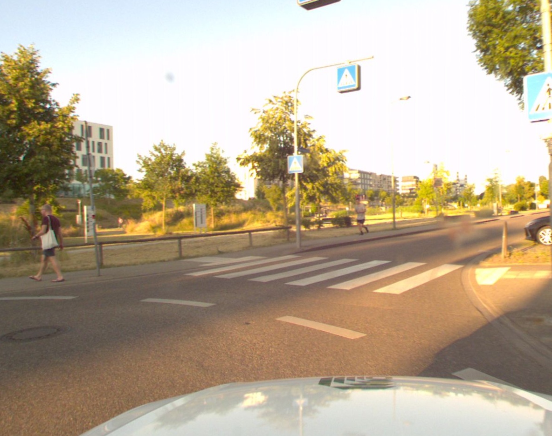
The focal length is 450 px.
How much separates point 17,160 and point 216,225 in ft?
92.7

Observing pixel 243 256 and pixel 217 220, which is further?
pixel 217 220

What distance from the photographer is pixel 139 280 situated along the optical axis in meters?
10.6

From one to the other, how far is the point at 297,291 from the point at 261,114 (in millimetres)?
13624

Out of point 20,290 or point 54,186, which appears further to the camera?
point 54,186

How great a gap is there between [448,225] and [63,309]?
2410 cm

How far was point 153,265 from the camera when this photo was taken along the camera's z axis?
1342 cm

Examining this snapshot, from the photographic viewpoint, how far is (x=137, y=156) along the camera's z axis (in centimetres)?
3444

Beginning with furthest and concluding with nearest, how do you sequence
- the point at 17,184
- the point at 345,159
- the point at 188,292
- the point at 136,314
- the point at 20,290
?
the point at 345,159 > the point at 17,184 > the point at 20,290 > the point at 188,292 > the point at 136,314

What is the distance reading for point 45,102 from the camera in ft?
50.7

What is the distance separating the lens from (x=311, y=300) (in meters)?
7.59

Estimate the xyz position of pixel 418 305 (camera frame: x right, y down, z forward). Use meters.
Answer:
(2.20, 1.32, 6.64)

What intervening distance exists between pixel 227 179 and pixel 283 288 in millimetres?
34864

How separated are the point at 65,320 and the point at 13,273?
7.05 meters

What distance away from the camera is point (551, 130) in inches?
883

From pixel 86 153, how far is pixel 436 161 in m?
42.3

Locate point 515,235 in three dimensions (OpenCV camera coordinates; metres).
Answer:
(11.11, 0.81, 19.32)

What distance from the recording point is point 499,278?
27.5ft

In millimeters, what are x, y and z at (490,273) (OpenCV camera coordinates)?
(4629, 1181, 9081)

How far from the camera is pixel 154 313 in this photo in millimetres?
7202

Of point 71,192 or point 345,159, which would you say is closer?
point 71,192

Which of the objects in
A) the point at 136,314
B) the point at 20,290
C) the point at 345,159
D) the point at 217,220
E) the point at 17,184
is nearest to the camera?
the point at 136,314

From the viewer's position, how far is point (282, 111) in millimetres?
20134
